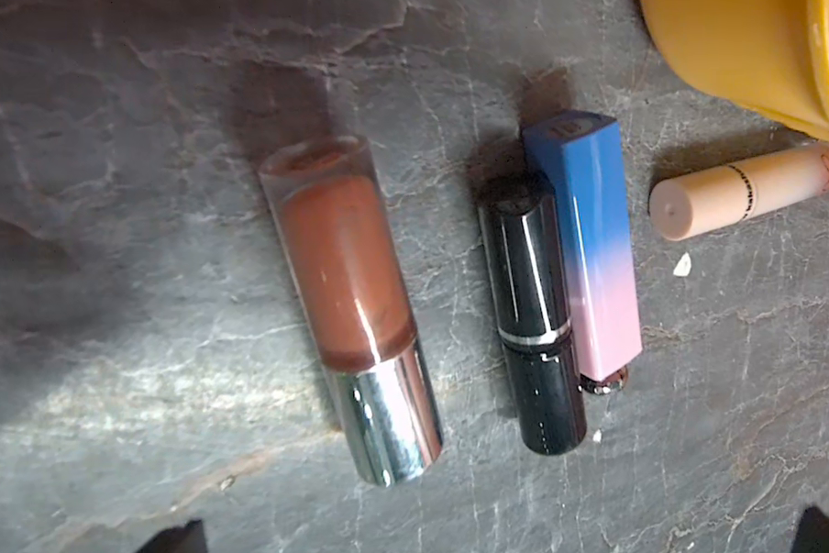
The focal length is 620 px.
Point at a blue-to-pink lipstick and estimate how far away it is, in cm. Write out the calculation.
Position in the image: (583, 238)
Edge pixels: (566, 111), (624, 366)
Apparent span = √((624 − 566)² + (366 − 111)²) = 262 px
Real span ≈ 7.2 cm
Distance = focal length × real span ÷ apparent span = 620 × 7.2 ÷ 262 = 17.0 cm
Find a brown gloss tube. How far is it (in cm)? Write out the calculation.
Position in the image: (352, 296)
Edge pixels: (307, 325), (408, 296)
Apparent span = √((408 − 307)² + (325 − 296)²) = 105 px
Real span ≈ 2.2 cm
Distance = focal length × real span ÷ apparent span = 620 × 2.2 ÷ 105 = 13.0 cm
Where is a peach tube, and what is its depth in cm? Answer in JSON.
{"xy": [742, 186], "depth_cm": 20.0}
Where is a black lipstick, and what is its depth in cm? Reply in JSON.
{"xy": [533, 315], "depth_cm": 16.0}
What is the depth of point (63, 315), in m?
0.117
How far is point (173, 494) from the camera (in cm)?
13.7
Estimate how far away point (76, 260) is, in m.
0.116
